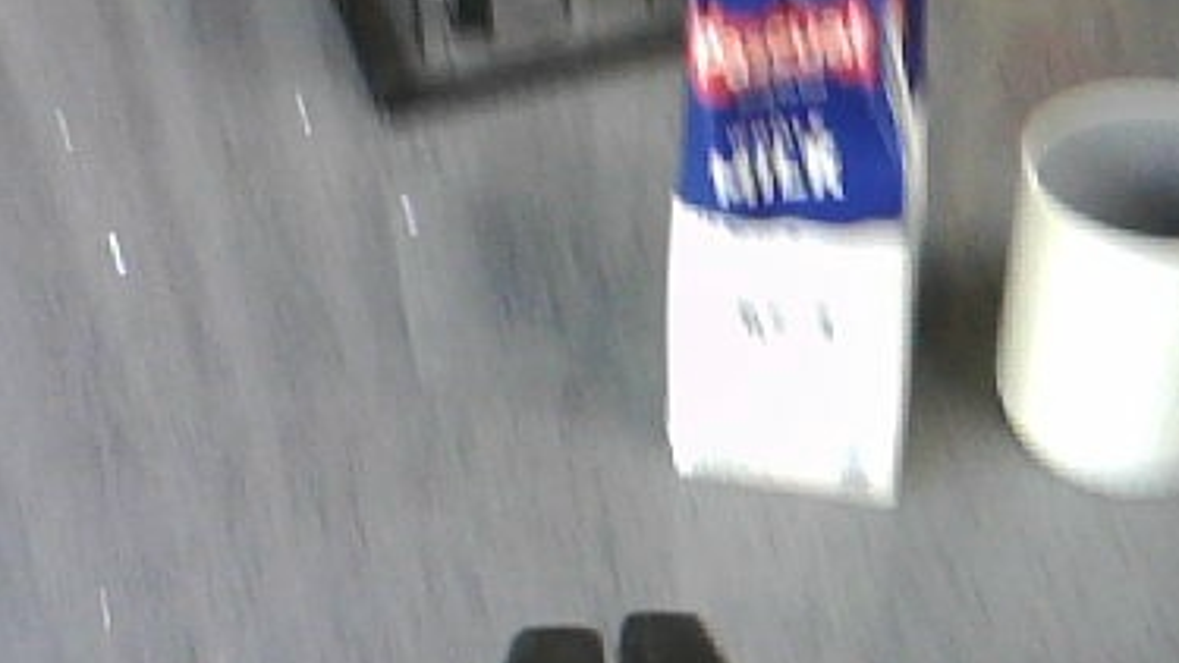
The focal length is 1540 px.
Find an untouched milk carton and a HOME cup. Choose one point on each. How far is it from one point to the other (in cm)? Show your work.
Untouched milk carton: at (797, 215), depth ≈ 44.7 cm
HOME cup: at (1161, 221), depth ≈ 51.9 cm
Gap across the image ≈ 12.9 cm
Depth gap = 51.9 − 44.7 = 7.2 cm
Straight-line distance = √(gap across the image² + depth gap²) = √(12.9² + 7.2²) = 14.8 cm
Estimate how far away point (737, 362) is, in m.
0.489
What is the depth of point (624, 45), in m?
0.708
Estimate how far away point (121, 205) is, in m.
0.649
